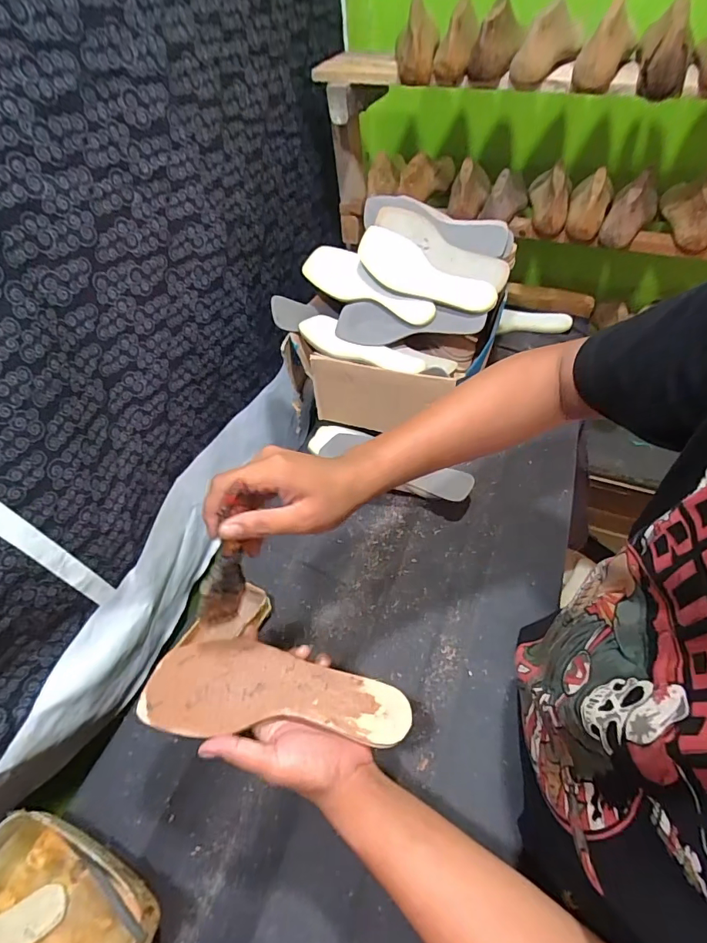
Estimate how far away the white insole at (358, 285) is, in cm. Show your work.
Edges: (311, 253), (424, 325)
Actual span: about 22.5 cm
Span in pixels = sqrt((424 - 311)^2 + (325 - 253)^2) = 134 px
Focal length: about 450 px
Depth = focal length * actual span / span in pixels = 450 * 22.5 / 134 = 75.6 cm
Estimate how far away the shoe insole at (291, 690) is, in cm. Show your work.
Edges: (142, 692), (411, 707)
Actual span: about 24.6 cm
Span in pixels = sqrt((411 - 142)^2 + (707 - 692)^2) = 269 px
Depth = focal length * actual span / span in pixels = 450 * 24.6 / 269 = 41.2 cm
